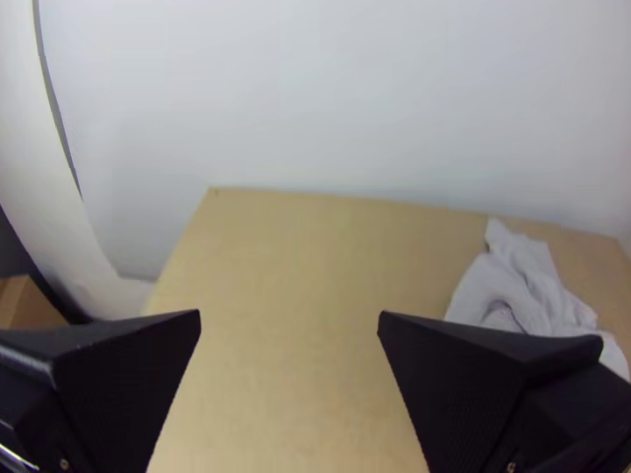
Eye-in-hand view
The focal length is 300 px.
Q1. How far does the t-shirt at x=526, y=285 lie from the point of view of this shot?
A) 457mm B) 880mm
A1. A) 457mm

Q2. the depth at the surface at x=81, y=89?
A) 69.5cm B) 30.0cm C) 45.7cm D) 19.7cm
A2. C) 45.7cm

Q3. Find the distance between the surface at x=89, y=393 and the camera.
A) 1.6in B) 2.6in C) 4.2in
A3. A) 1.6in

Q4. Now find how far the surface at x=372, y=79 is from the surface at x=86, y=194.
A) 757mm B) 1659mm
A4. A) 757mm

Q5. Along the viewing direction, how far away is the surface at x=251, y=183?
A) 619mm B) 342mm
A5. A) 619mm

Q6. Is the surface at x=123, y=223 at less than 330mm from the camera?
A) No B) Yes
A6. A) No

